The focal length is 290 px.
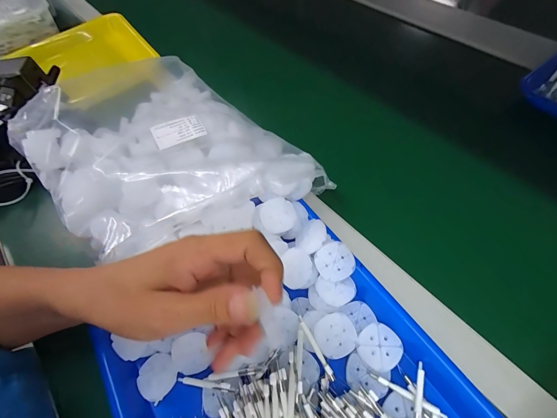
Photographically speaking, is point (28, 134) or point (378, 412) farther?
point (28, 134)

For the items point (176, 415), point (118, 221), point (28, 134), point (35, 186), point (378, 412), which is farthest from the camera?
point (35, 186)

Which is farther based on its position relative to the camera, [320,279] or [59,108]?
[59,108]

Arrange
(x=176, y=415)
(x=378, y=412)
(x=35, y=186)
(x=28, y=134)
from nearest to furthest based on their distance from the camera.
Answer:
(x=378, y=412) → (x=176, y=415) → (x=28, y=134) → (x=35, y=186)

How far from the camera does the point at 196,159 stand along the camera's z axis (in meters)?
0.318

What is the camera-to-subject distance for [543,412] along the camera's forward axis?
0.767 ft

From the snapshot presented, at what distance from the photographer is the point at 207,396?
25.7cm

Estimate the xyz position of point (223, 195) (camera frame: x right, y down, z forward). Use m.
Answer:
(-0.051, -0.013, 0.270)

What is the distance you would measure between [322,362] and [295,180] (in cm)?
16.9

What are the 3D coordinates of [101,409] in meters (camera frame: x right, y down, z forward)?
(-0.172, 0.194, 0.283)

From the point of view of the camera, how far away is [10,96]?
466 millimetres

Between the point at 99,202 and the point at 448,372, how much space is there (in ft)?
1.240

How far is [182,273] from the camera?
0.574 ft

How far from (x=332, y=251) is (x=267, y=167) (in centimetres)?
10.6

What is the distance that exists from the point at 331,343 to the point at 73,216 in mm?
309

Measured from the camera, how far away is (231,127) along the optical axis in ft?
1.254

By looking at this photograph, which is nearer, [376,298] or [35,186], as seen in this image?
[376,298]

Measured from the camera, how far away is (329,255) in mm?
281

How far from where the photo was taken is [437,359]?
0.248 m

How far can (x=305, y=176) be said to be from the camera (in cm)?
30.1

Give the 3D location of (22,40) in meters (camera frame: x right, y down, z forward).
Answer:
(-0.543, -0.358, 0.619)

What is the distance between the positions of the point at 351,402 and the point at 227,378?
10.5cm

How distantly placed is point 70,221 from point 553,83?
622 millimetres
